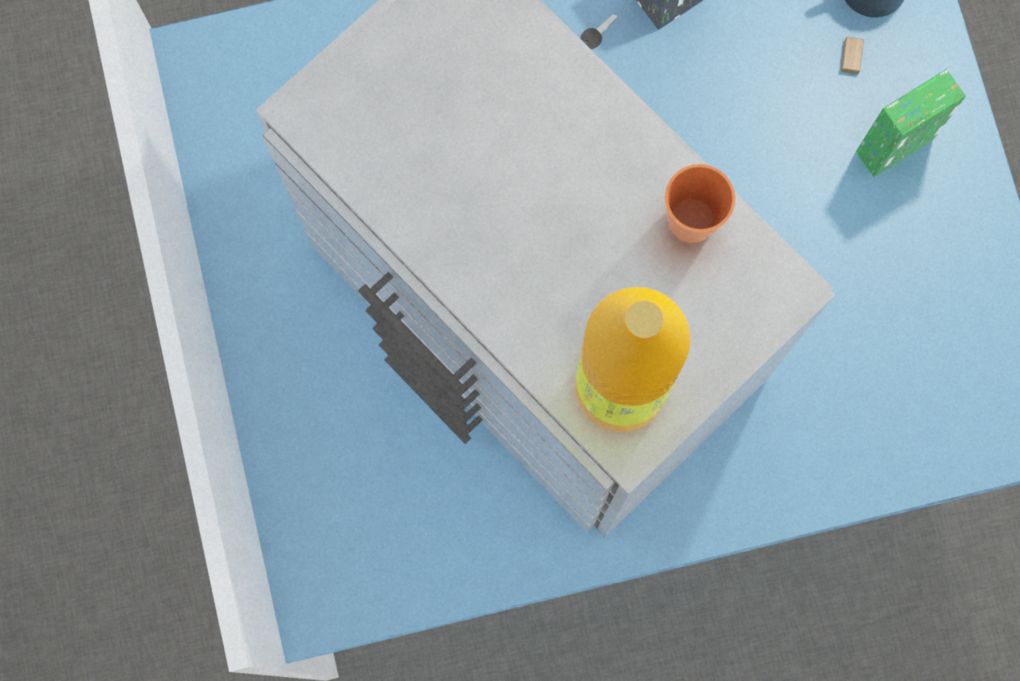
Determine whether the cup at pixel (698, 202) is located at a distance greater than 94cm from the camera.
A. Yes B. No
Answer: A.
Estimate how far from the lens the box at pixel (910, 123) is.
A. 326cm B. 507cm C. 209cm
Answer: C.
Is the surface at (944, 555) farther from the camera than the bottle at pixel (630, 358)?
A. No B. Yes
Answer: B.
